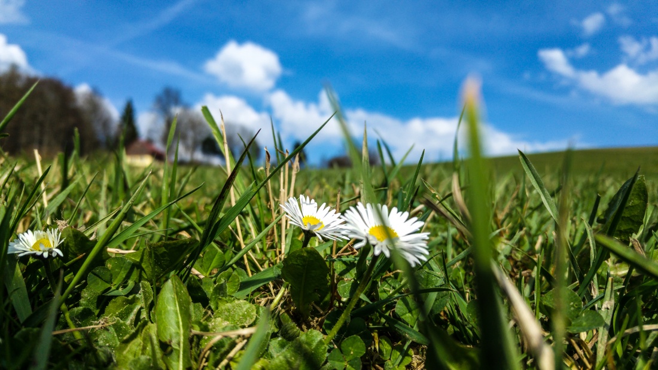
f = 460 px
The distance between the camera and the daisy stem located at [352, 301] comes out to 12.0 cm.
The camera sees the tall grass blade located at [102, 241] at a depth of 12.3 cm.
